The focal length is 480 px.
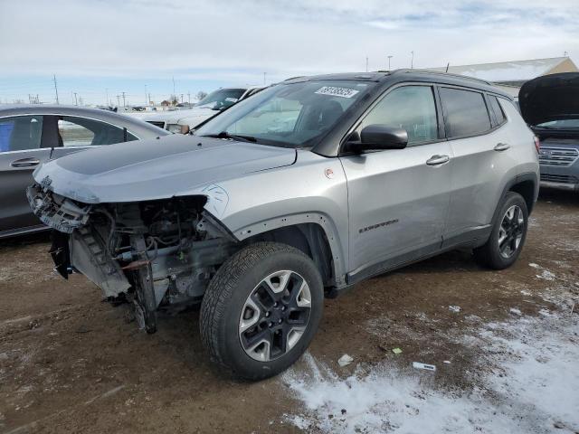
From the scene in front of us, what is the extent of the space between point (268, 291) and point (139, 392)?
0.95 metres

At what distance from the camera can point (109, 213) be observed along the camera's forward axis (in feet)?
8.64

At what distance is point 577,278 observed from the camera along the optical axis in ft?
15.2

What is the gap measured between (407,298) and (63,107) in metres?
4.34

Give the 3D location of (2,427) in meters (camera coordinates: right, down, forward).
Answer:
(-1.50, 1.10, 2.50)

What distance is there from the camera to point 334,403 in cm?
270

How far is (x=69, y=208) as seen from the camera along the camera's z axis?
8.97 feet

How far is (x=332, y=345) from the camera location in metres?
3.33

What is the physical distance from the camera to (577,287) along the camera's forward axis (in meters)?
4.40

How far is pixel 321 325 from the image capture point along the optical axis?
143 inches

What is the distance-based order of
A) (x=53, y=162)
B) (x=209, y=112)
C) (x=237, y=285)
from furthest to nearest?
(x=209, y=112), (x=53, y=162), (x=237, y=285)

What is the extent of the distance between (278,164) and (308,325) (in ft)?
3.39

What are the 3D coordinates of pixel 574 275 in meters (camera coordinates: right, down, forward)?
(2.81, 0.58, 4.73)

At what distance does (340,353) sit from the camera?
3229mm

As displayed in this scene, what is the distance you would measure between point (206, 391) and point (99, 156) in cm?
163

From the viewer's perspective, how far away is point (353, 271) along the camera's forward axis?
3.29m

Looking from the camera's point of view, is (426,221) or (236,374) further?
(426,221)

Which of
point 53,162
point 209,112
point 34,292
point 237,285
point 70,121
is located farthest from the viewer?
point 209,112

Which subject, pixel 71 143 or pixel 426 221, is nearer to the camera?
pixel 426 221

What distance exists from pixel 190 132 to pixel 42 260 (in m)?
2.37

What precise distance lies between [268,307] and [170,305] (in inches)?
22.8

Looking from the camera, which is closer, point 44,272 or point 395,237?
point 395,237

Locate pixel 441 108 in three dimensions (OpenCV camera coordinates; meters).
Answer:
(1.25, -0.89, 3.93)
